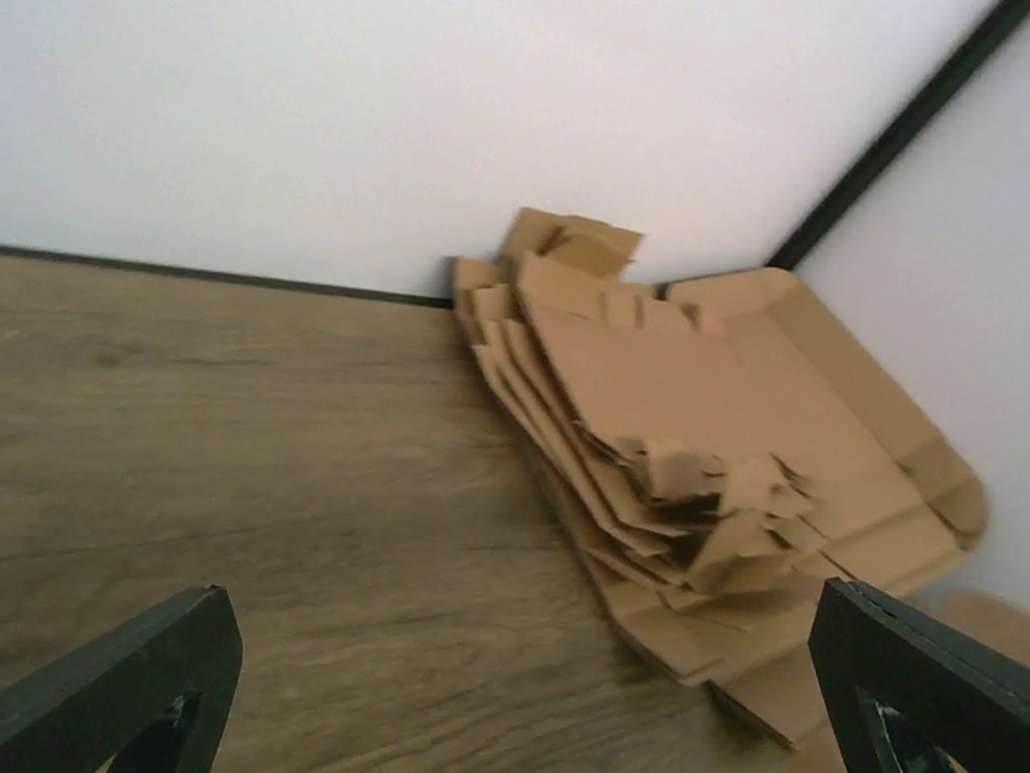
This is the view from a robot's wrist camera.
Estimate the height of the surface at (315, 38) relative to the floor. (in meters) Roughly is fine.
0.19 m
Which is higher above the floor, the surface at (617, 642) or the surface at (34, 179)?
The surface at (34, 179)
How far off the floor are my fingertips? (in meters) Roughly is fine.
0.27 m
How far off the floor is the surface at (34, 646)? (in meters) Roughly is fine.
0.00 m
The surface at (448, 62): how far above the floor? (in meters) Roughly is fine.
0.21 m
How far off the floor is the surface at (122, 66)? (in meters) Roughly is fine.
0.13 m
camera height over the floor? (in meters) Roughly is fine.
0.34 m
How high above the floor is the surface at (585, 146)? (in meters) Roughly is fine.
0.18 m
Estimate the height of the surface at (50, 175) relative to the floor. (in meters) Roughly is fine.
0.05 m
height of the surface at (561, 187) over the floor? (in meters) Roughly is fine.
0.14 m
